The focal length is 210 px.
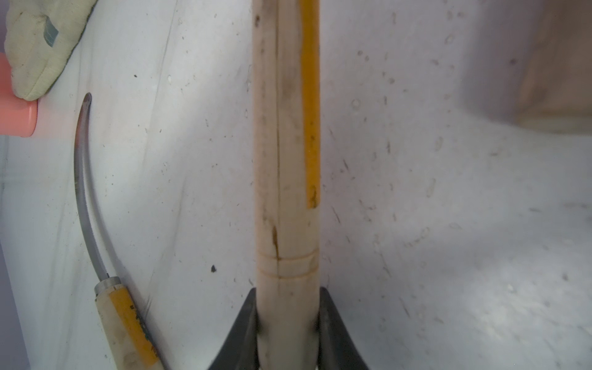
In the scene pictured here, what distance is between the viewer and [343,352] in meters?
0.063

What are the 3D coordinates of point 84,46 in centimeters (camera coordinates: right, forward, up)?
(-19.2, 19.3, 11.8)

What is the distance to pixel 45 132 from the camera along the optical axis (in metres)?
0.254

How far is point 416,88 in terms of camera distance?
76mm

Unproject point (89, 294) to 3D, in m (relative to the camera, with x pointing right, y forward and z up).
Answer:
(-0.217, 0.222, -0.113)

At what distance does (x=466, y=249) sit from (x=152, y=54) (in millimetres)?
205

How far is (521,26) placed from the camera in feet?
0.204

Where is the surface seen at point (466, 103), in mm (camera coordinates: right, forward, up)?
(59, 69, 24)

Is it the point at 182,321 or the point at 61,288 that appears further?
the point at 61,288

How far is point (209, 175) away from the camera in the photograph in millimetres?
127

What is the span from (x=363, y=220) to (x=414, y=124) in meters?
0.039

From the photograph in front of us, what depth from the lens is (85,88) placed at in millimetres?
197

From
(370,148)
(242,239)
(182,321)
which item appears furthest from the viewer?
(182,321)

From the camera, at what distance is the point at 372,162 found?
0.084m

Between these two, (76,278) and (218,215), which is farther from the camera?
(76,278)

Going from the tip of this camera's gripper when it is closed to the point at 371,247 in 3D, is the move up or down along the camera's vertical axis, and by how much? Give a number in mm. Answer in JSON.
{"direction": "up", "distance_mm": 25}

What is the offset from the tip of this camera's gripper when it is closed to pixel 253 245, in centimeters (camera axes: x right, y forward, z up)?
(-2.1, 1.9, 1.8)

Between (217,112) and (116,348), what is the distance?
17.9 cm

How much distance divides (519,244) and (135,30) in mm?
241

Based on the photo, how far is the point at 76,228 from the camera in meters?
0.228

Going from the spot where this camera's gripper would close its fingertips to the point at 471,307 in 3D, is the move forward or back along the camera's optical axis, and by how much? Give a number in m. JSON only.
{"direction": "back", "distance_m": 0.023}

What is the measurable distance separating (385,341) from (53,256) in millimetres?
393

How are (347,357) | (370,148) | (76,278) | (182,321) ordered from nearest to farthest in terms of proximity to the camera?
(347,357), (370,148), (182,321), (76,278)

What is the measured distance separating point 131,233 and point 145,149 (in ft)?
0.230

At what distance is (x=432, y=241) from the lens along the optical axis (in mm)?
76

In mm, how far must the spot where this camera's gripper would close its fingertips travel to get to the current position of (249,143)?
75

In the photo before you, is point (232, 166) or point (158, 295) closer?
point (232, 166)
